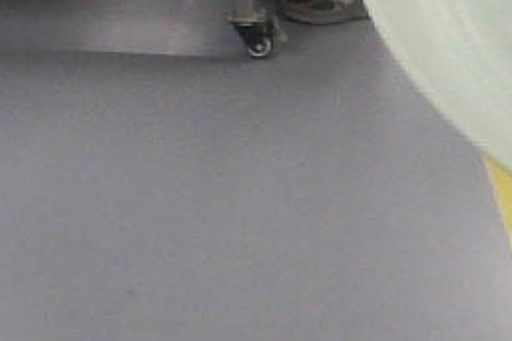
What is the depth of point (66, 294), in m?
1.548
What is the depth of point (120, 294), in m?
1.547
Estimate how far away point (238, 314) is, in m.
1.490
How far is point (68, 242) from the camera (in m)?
1.692
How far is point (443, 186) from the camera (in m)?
1.774
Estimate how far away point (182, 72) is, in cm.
227.7
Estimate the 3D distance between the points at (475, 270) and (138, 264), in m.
0.550
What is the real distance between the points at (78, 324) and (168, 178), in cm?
46.0
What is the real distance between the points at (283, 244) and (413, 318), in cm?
26.3
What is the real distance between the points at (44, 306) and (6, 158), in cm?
49.3
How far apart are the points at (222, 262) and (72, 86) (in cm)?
73.3
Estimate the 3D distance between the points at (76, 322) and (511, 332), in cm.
63.8
